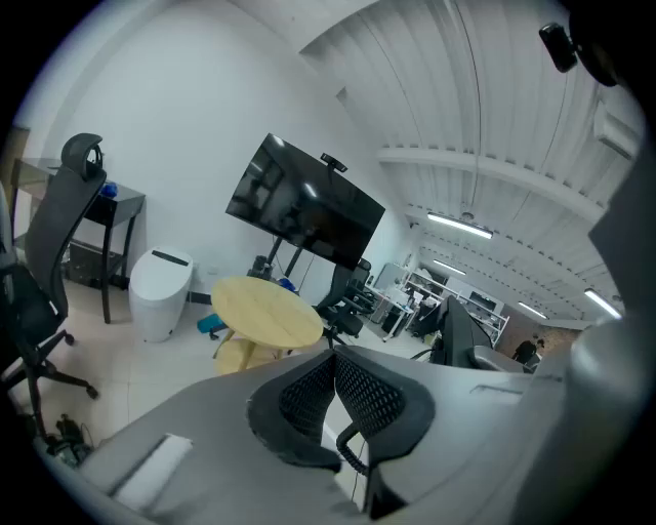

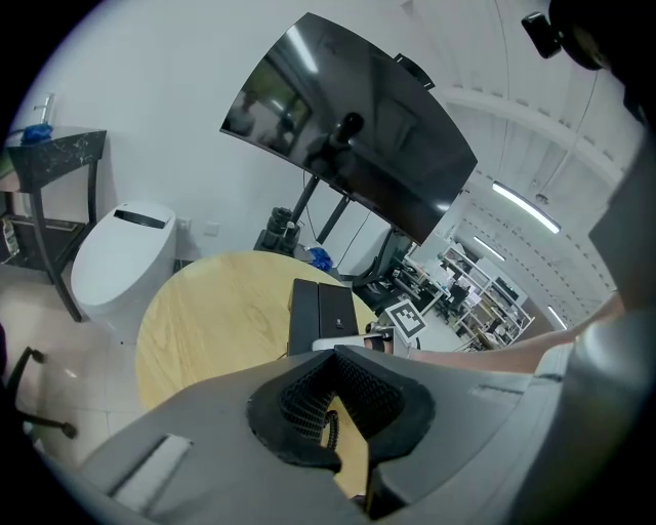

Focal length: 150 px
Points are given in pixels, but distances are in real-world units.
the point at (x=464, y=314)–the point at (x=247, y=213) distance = 4.72 m
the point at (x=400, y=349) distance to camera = 0.19 m
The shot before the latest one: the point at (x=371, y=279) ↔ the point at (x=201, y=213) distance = 2.95 m
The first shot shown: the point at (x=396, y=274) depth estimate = 3.07 m
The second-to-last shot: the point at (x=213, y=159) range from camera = 0.88 m
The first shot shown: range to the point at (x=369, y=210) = 1.27 m
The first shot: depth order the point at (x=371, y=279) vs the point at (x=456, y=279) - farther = the point at (x=456, y=279)
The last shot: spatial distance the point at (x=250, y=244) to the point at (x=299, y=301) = 0.97 m
